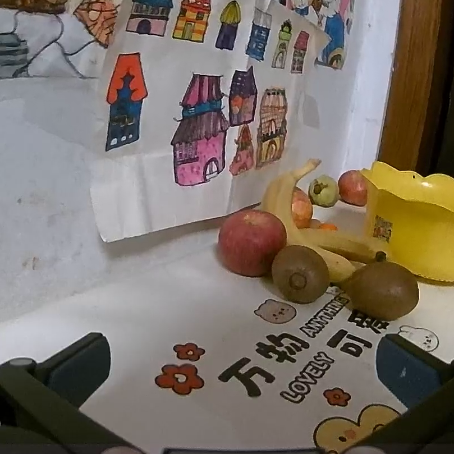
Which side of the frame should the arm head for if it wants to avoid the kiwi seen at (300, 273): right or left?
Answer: left
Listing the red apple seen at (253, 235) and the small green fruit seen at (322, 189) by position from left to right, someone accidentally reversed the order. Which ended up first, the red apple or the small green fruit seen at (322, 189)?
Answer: the small green fruit
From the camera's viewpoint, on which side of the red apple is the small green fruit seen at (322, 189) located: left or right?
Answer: right
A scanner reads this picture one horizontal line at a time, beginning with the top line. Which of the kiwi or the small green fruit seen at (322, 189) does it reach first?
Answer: the small green fruit
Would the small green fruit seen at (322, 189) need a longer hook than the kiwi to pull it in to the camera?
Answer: yes
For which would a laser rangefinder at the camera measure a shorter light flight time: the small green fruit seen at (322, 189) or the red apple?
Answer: the red apple
